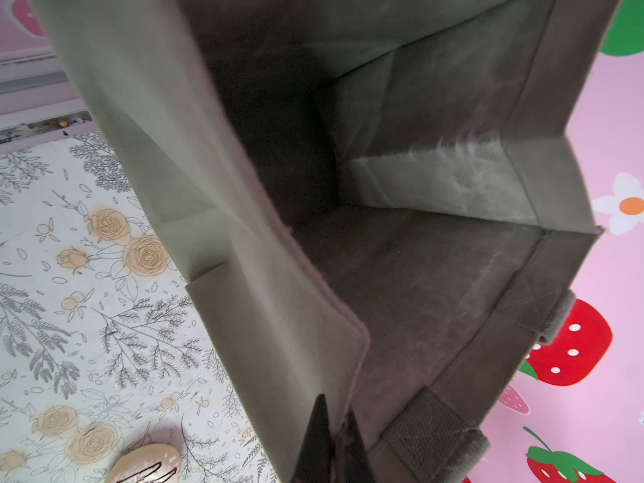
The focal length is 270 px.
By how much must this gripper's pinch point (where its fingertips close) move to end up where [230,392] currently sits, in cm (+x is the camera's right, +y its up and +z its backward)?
(-11.9, -12.6, -24.9)

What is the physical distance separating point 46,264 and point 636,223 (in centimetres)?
51.5

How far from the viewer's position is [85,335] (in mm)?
263

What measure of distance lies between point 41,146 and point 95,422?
0.24 meters

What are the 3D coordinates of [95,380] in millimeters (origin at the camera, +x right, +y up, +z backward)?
(-219, -127, -270)

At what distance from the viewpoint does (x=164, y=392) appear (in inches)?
11.92

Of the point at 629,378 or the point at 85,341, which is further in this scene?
the point at 629,378

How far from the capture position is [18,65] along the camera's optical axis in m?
0.23

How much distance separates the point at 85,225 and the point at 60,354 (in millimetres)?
113

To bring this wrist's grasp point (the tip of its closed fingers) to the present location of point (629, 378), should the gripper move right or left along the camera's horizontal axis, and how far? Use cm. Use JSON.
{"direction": "right", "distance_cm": 35.9}

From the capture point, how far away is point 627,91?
0.19 meters

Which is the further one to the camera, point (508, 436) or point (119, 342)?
point (508, 436)

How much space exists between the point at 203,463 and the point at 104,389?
151mm

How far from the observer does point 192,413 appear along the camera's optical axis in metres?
0.32

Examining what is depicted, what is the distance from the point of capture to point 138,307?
28.3cm

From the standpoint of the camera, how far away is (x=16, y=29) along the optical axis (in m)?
0.23

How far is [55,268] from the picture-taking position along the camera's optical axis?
0.811 ft

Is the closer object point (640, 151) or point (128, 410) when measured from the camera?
point (640, 151)

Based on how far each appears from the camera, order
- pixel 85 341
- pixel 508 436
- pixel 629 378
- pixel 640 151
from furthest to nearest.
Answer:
1. pixel 508 436
2. pixel 629 378
3. pixel 85 341
4. pixel 640 151

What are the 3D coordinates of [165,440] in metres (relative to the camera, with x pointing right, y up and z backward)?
(-0.177, -0.212, -0.309)

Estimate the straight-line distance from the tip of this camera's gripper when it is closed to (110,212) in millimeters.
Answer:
275

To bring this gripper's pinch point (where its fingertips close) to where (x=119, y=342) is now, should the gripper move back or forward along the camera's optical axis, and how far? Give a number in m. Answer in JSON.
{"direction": "forward", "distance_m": 0.184}

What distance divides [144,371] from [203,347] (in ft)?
0.19

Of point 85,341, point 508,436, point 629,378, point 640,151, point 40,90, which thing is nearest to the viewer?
point 640,151

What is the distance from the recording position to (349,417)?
3.08 inches

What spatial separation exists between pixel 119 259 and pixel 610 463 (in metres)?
0.70

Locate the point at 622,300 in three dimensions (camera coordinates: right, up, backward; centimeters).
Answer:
(31.3, -5.7, -26.3)
